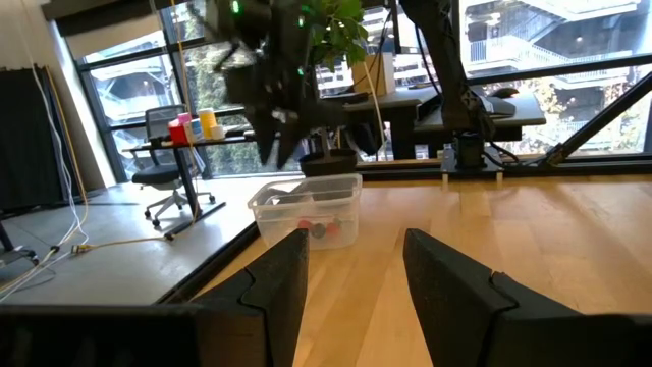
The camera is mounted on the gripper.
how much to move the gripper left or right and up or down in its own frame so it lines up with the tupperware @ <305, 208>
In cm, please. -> 4.4 centimetres to the left, then 12.5 centimetres down
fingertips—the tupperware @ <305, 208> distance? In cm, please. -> 34.0 centimetres
